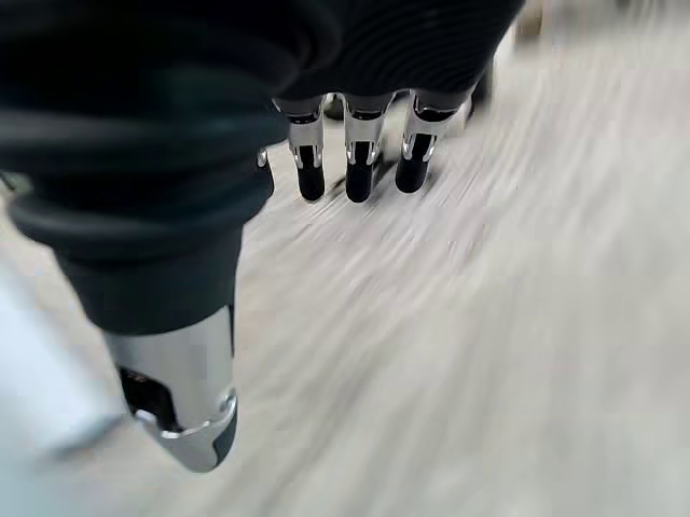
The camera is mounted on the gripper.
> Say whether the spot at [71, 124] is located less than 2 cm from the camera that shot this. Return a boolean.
False
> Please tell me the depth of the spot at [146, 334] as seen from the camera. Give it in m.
0.061
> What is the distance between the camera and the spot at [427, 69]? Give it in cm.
8.2
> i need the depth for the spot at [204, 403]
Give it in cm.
8.1
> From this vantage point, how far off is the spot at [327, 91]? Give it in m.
0.090
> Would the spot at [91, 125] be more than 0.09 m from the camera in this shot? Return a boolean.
False
